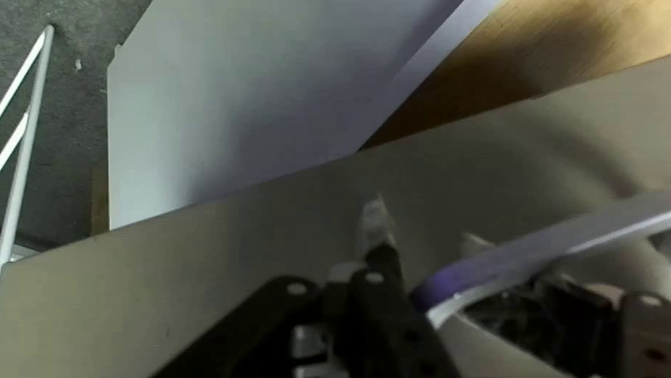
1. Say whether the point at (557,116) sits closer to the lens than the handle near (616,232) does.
No.
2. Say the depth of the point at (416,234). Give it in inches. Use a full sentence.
From the lens, the point at (416,234) is about 7.6 inches away.
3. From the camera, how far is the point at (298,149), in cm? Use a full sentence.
Seen from the camera, the point at (298,149) lies at a depth of 46.3 centimetres.
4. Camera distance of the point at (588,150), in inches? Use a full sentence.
The distance between the lens and the point at (588,150) is 8.3 inches.
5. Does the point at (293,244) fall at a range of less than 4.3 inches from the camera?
No.
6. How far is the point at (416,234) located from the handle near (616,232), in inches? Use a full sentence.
A string stretched from the point at (416,234) to the handle near (616,232) would measure 2.7 inches.
